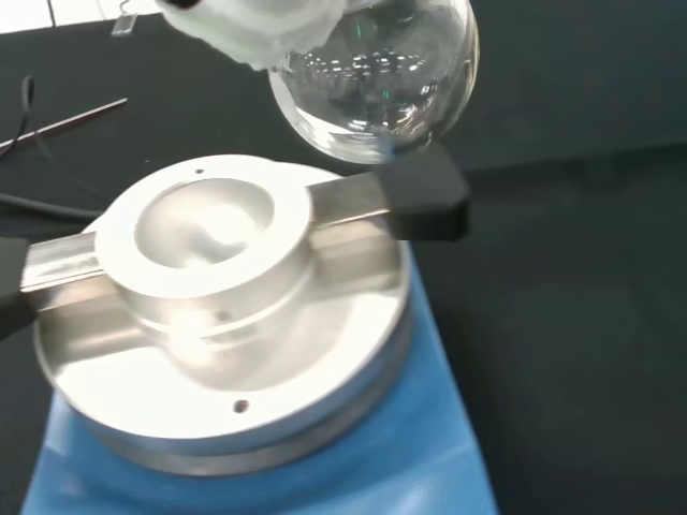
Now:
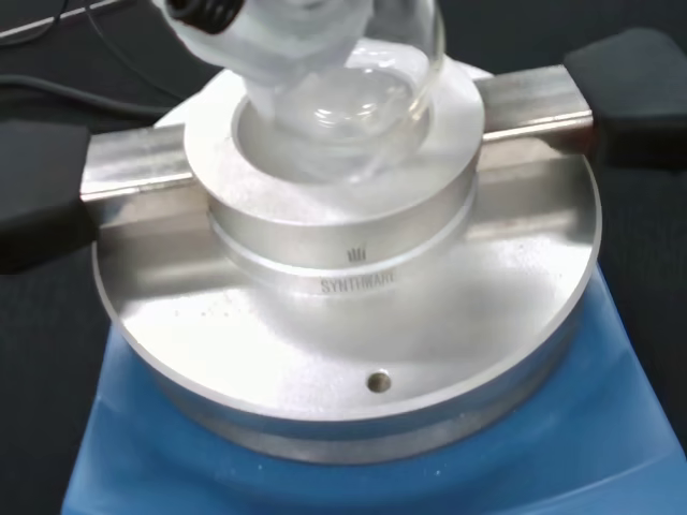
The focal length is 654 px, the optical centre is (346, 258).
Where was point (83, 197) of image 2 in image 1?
[22, 290]
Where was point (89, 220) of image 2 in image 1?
[28, 306]
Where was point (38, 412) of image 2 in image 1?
[0, 471]
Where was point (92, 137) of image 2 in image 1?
[30, 245]
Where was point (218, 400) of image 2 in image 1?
[125, 430]
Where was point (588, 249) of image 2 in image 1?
[396, 299]
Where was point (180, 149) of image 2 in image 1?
[93, 250]
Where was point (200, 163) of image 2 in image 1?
[108, 259]
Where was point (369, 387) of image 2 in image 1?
[235, 411]
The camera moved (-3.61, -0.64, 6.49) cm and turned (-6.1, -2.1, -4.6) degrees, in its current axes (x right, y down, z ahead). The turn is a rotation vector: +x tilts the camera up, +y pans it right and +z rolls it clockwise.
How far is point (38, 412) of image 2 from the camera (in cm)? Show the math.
In image 1: (0, 471)
Lens distortion: small
With the camera's turn undone = (0, 471) rotated by (6.1, 2.1, 4.6) degrees = (26, 367)
Shift in y = 367 - 412 = -45 px
Pixels from centre = 367 - 258 = 109 px
Depth = (focal length * move down - pixels from centre * move ahead) / shift = (654 * (-0.64) - 109 * 6.49) / (-45) = (-418.56 - 707.41) / (-45) = -1125.97 / (-45) = 25.0 cm
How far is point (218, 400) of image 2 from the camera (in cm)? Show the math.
In image 1: (125, 430)
Lens distortion: small
With the camera's turn undone = (125, 430) rotated by (6.1, 2.1, 4.6) degrees = (146, 339)
Shift in x = 146 - 218 = -72 px
Pixels from centre = 146 - 346 = -200 px
Depth = (focal length * move right - pixels from centre * move ahead) / shift = (654 * (-3.61) - (-200) * 6.49) / (-72) = (-2360.94 - (-1298)) / (-72) = -1062.94 / (-72) = 14.8 cm
